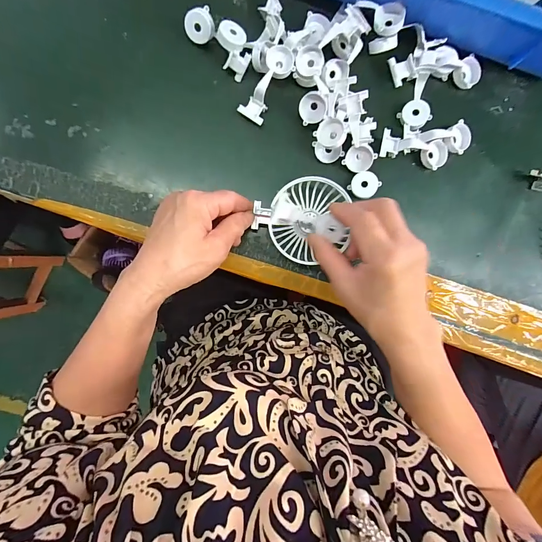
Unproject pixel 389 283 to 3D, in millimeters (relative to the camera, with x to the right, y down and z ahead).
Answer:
(93, 10, 250)

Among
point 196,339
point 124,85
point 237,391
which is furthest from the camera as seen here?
point 196,339

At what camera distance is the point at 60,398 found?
279 millimetres

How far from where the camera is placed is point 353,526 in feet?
0.529

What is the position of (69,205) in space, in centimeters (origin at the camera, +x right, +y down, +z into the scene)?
(-21.9, -7.1, 34.4)

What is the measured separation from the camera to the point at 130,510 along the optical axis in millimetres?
161

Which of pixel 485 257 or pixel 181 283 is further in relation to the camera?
pixel 485 257

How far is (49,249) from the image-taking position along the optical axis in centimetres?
89.9

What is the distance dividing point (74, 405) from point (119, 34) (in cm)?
37.1

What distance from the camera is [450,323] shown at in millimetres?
367

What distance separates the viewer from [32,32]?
327 millimetres

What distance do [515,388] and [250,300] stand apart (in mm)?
509

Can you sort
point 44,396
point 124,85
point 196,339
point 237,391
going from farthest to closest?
point 196,339 → point 124,85 → point 44,396 → point 237,391

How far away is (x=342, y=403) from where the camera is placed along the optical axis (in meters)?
0.290

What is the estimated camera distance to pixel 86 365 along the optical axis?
280 millimetres

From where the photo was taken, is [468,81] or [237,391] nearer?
[237,391]

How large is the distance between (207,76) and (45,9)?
7.04 inches

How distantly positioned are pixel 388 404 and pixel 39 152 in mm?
449

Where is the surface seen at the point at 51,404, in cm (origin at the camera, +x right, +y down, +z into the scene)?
(-19.1, 11.6, 27.6)

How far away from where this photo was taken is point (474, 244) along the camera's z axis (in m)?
0.367

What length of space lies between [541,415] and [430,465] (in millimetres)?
487

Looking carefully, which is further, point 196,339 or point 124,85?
point 196,339

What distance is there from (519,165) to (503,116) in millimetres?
56
